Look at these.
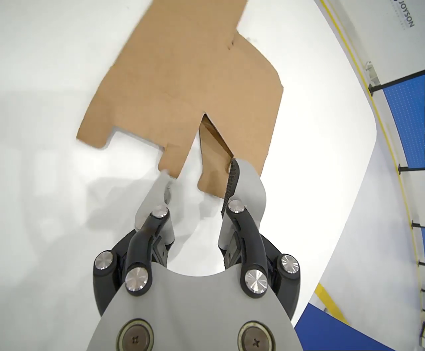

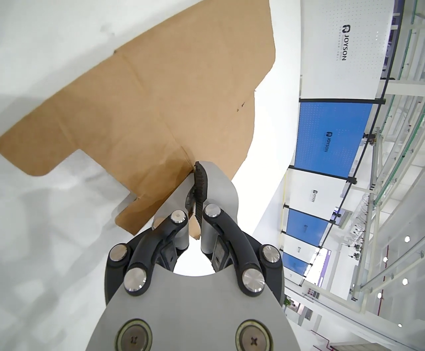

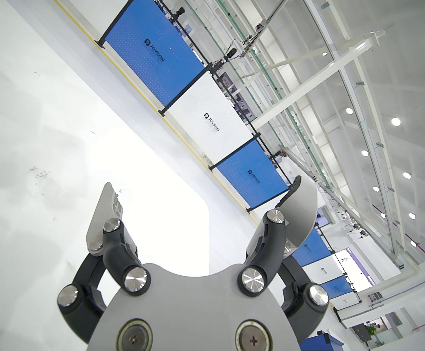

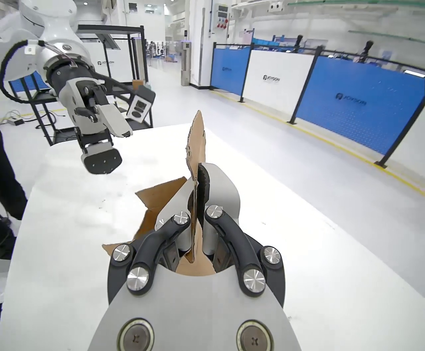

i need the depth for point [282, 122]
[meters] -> 2.653 m or so.
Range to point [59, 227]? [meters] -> It's about 0.298 m away.
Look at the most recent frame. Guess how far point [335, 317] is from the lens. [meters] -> Estimated at 0.207 m.
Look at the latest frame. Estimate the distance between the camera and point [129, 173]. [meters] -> Roughly 0.435 m from the viewpoint.
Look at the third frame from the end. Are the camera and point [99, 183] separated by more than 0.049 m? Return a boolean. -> True
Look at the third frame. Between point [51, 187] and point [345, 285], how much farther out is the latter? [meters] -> Around 3.494 m, I think.
